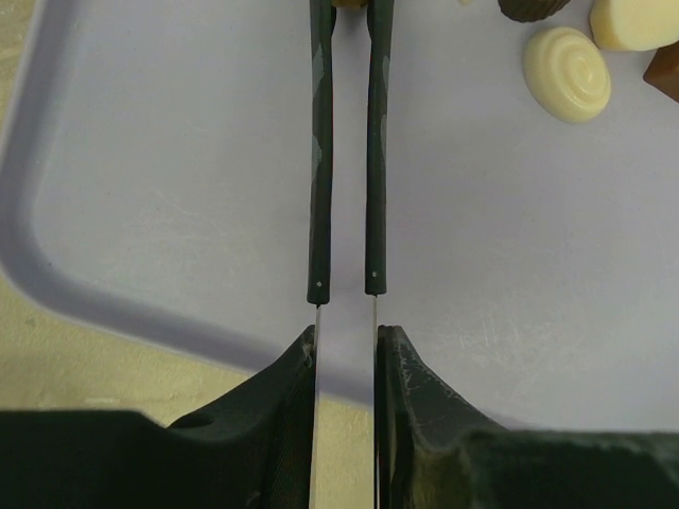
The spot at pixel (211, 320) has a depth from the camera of 7.1 inches.
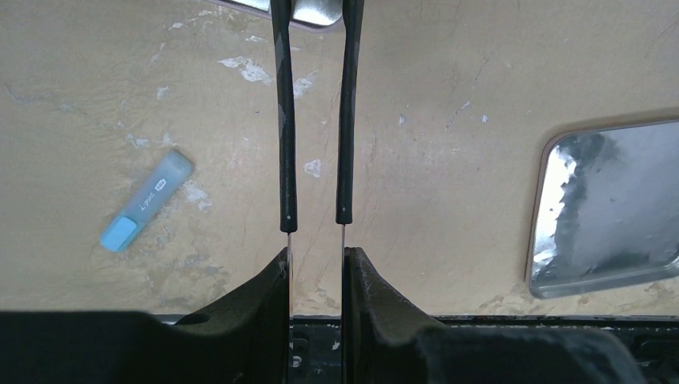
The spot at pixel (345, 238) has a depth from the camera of 13.4 inches.
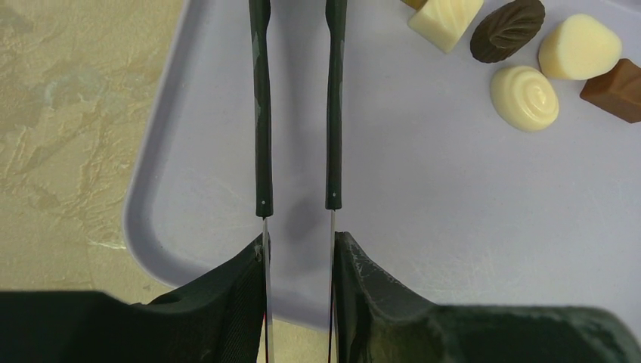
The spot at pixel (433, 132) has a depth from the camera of 6.8 inches.
